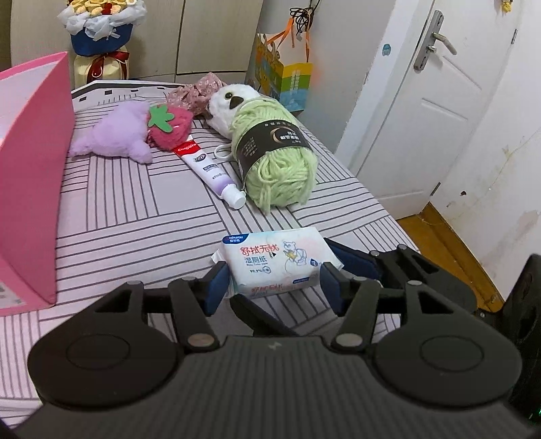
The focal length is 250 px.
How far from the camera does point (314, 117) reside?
790 millimetres

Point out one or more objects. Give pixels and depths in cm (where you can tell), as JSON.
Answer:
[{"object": "toothpaste tube", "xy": [208, 168], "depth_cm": 25.5}, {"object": "red strawberry plush", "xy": [173, 124], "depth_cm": 26.8}, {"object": "white plush", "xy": [233, 100], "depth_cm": 28.4}, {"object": "purple plush", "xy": [116, 134], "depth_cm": 24.0}, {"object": "pink box", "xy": [30, 182]}, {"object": "green yarn ball", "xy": [276, 152], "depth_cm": 21.9}]

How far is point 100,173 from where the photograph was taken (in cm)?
22.9

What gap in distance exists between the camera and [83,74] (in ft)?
1.680

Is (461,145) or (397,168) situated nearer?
(397,168)

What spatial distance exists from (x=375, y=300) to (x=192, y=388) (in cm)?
6.7

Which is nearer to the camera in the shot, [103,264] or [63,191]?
[103,264]

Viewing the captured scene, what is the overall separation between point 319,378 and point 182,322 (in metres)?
0.042

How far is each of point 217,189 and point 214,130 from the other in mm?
132

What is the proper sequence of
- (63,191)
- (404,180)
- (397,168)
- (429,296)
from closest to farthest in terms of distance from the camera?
1. (429,296)
2. (63,191)
3. (397,168)
4. (404,180)

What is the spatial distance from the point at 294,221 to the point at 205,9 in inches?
38.71

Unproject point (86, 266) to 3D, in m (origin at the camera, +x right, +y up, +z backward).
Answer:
(-0.150, -0.046, -0.159)

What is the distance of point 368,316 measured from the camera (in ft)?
0.233

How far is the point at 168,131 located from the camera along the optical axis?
26.1cm

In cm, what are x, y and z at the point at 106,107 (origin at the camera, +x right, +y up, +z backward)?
(-26.9, 16.5, -31.9)

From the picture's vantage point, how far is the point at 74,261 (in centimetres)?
15.6

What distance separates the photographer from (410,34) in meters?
0.499

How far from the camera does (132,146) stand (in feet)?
0.813
